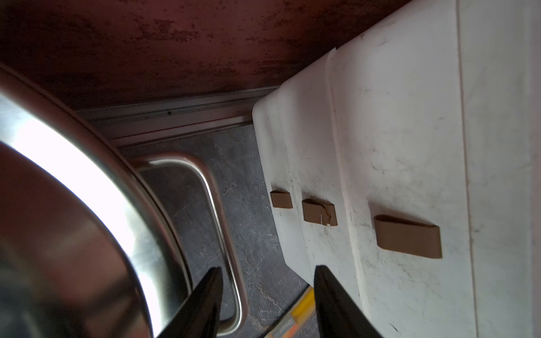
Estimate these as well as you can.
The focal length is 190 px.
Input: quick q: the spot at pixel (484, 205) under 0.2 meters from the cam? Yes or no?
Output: Yes
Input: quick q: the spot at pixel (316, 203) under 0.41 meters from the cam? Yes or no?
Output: Yes
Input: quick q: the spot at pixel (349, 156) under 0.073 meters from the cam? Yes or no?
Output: No
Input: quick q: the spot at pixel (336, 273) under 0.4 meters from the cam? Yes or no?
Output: Yes
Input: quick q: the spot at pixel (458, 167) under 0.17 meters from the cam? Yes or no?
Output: Yes
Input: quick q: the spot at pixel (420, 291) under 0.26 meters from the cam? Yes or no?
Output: Yes
